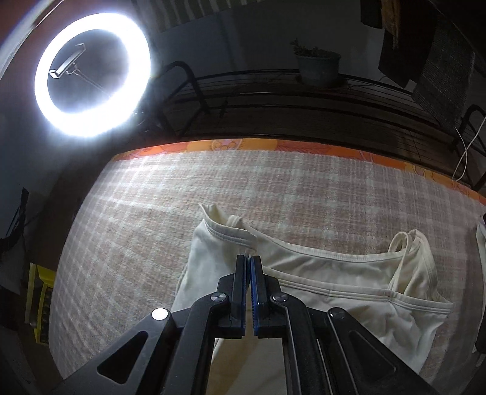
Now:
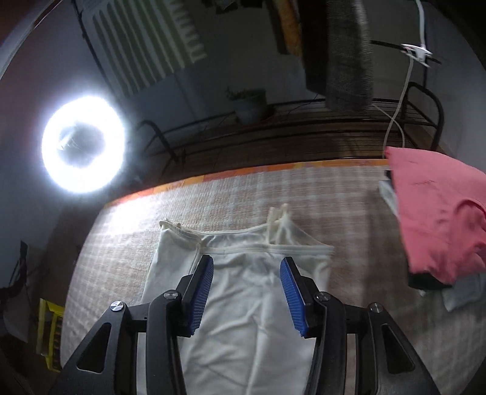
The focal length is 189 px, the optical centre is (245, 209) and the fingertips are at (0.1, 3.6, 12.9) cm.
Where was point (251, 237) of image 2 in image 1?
[370, 273]
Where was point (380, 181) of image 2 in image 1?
[477, 222]
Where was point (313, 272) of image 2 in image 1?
[425, 333]
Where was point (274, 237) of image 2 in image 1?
[402, 281]
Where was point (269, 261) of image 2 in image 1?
[393, 319]
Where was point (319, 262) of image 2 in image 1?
[436, 322]
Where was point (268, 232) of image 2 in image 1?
[398, 272]
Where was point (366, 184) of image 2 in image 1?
[466, 219]
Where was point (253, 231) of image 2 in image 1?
[372, 263]
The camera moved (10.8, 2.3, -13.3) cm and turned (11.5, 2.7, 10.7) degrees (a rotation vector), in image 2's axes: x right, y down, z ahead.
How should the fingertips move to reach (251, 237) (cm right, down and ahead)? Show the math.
Same point in image 1: (370, 273)
Lens distortion: too large to triangulate
Estimated depth ≈ 25.7 cm
Right of the camera = (x − centre x) × depth ÷ focal length = (251 − 245) × 25.7 ÷ 189 = 0.8 cm
Down from the camera = (y − centre y) × depth ÷ focal length = (237 − 209) × 25.7 ÷ 189 = 3.8 cm
Offset = (right, down, depth) − fingertips = (0.8, 3.8, 25.7) − (0.1, 3.6, 12.9) = (0.7, 0.2, 12.8) cm
Would the fingertips close on that exact spot? no
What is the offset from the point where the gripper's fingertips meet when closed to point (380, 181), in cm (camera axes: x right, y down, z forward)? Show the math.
Same point in image 1: (477, 222)
Lens distortion: too large to triangulate
Estimated depth ≈ 23.5 cm
Right of the camera ≈ 21.0 cm
Down from the camera ≈ -4.3 cm
Offset = (right, down, depth) − fingertips = (21.0, -4.3, 23.5) − (0.1, 3.6, 12.9) = (20.9, -7.9, 10.6) cm
Would the fingertips close on that exact spot? no
